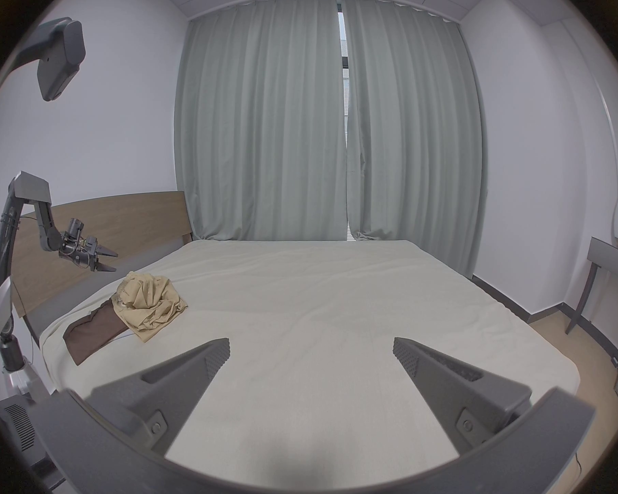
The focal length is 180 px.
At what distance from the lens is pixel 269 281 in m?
0.78

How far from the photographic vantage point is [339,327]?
0.48 metres

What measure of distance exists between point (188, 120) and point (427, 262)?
85.63 inches

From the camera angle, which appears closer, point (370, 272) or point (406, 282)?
point (406, 282)

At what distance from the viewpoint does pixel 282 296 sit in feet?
2.15

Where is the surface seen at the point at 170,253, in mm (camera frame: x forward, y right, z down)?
(1258, -1156, 45)

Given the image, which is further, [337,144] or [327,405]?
[337,144]

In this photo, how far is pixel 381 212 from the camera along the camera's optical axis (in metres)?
1.36

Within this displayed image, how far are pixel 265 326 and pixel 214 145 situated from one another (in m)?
1.52

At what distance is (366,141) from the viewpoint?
3.969 feet

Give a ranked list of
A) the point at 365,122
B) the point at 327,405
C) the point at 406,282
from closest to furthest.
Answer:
the point at 327,405, the point at 406,282, the point at 365,122

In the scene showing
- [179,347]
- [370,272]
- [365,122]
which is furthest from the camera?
[365,122]

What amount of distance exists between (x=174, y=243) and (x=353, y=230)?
60.45 inches

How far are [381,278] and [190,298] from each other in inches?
32.72

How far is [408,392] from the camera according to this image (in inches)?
10.41

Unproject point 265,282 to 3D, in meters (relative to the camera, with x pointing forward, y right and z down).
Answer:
(0.766, -0.194, 0.157)

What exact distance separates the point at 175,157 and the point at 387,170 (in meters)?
1.83

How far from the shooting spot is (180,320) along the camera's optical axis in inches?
19.62

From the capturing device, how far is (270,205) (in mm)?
1441

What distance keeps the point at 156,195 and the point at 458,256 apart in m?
2.63

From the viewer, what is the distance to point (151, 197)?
101.9 cm

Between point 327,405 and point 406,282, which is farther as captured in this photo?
point 406,282

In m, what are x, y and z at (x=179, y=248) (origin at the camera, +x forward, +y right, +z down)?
(1.268, -1.072, 0.008)
